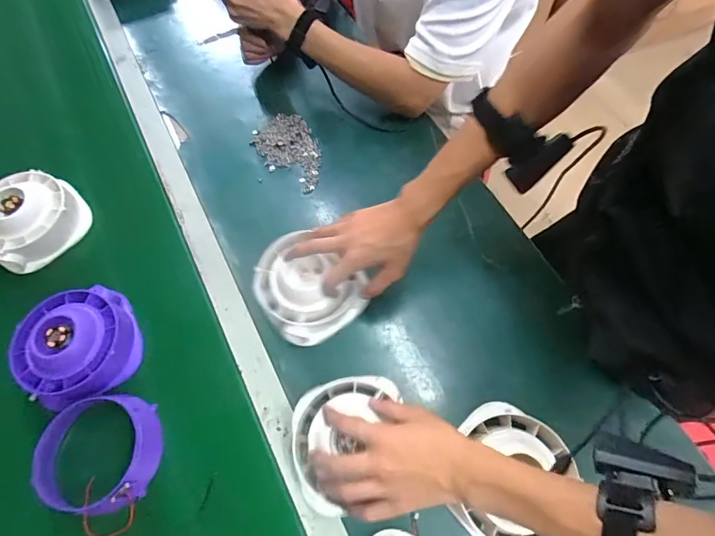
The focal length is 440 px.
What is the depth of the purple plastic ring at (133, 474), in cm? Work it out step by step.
Edge pixels: (33, 455), (162, 455)
True size ≈ 14.7 cm
Size in the image = 162 - 33 = 129 px
Depth = focal length · true size / size in the image = 440 · 14.7 / 129 = 50.1 cm
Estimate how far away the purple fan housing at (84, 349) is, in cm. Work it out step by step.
Edge pixels: (9, 370), (137, 319)
True size ≈ 17.4 cm
Size in the image = √((137 - 9)² + (370 - 319)²) = 138 px
Depth = focal length · true size / size in the image = 440 · 17.4 / 138 = 55.5 cm
